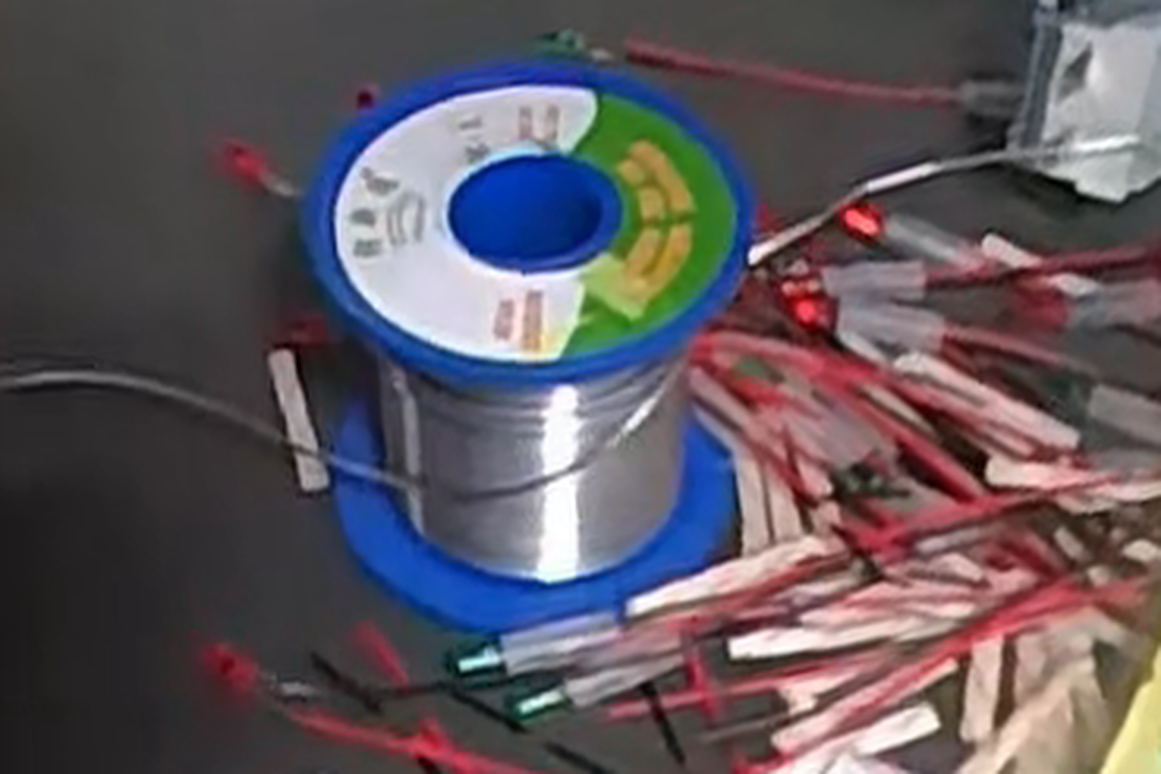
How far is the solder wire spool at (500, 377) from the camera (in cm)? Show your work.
Endpoints: (532, 57), (532, 626)
True span ≈ 9.0 cm
Apparent span = 626 - 57 = 569 px
Focal length ≈ 2200 px
Depth = focal length * true span / apparent span = 2200 * 9.0 / 569 = 34.8 cm
